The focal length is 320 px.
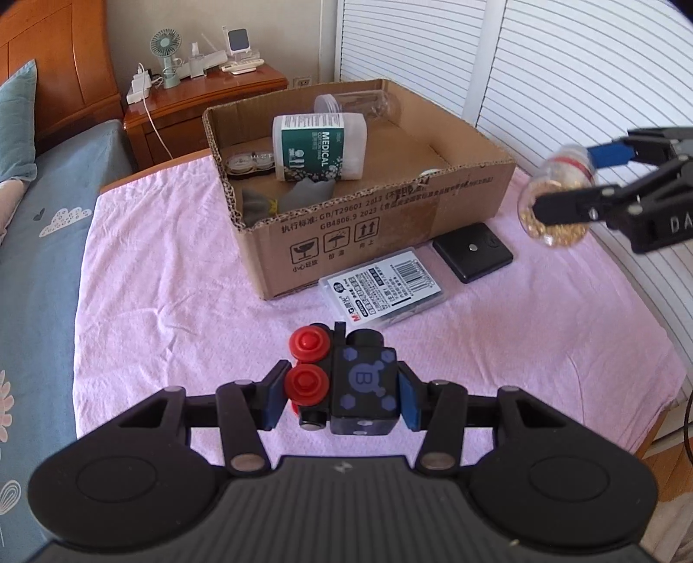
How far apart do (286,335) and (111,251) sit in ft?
0.700

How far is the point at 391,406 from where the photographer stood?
0.409 ft

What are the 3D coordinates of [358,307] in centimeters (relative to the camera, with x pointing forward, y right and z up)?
(23.0, 1.2, -1.2)

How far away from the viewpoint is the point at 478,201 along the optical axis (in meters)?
0.267

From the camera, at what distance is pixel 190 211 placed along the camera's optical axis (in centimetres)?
30.5

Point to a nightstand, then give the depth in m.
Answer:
(203,99), 0.693 m

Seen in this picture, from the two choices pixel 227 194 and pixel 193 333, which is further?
pixel 193 333

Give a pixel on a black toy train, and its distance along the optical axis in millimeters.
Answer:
[364, 381], 131 millimeters

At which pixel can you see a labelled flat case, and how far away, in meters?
(385,286), 0.243 meters

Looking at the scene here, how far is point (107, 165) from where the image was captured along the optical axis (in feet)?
1.799

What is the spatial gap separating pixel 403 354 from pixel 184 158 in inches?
14.58

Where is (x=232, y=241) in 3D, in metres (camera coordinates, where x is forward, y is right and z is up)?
(0.281, -0.099, 0.045)

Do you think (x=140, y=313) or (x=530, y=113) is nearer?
(x=140, y=313)

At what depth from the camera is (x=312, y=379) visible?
0.132 meters

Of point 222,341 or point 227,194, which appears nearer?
point 227,194

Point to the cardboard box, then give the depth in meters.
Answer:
(390, 216), 0.230 meters

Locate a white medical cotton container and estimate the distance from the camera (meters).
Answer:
(318, 147), 0.266 meters

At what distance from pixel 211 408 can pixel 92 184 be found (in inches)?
26.66

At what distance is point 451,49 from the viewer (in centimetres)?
60.1

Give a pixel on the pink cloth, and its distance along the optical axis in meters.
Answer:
(173,260), 0.265 meters

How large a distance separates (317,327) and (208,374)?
11.1 centimetres

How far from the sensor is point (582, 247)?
0.294 m

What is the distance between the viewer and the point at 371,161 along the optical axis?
1.104 feet
